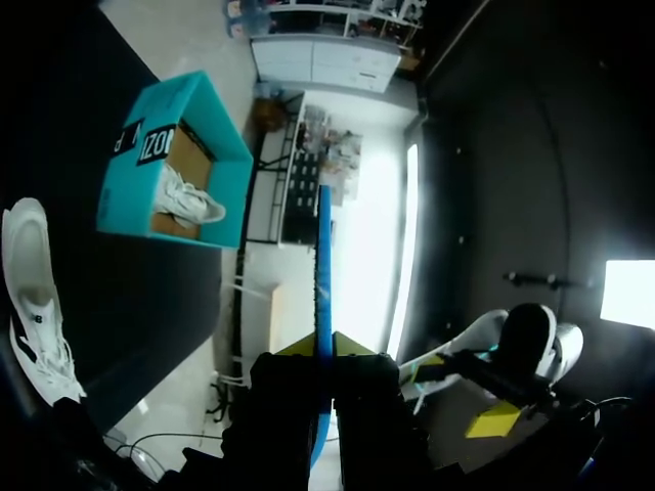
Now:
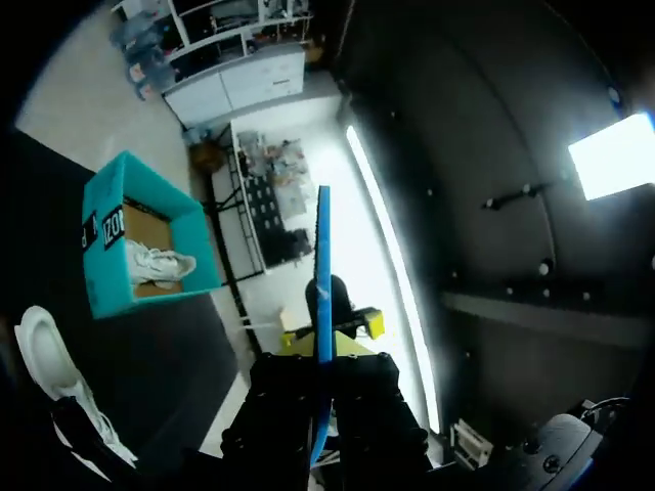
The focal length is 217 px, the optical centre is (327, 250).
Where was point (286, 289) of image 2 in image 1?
[289, 269]
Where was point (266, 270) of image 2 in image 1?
[280, 243]
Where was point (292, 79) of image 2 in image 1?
[378, 77]
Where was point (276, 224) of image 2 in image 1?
[308, 205]
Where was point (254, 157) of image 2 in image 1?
[313, 133]
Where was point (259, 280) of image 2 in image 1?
[268, 249]
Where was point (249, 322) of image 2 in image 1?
[240, 283]
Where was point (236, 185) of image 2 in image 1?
[286, 153]
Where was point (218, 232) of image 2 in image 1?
[250, 189]
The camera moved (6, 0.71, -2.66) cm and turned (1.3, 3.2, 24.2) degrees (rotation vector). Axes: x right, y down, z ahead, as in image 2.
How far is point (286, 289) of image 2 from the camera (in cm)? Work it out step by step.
Same point in image 1: (289, 269)
Lens distortion: small
Corrected for the turn = (289, 269) rotated by (-1.3, -3.2, -24.2) degrees = (289, 291)
Disparity in x = 289 - 286 = 3 px, too small to triangulate
Depth ≈ 307.5 cm
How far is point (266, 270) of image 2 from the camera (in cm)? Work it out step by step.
Same point in image 1: (280, 243)
Lens distortion: small
Corrected for the turn = (280, 243) rotated by (-1.3, -3.2, -24.2) degrees = (270, 270)
Disparity in x = 270 - 266 = 4 px, too small to triangulate
Depth ≈ 268.1 cm
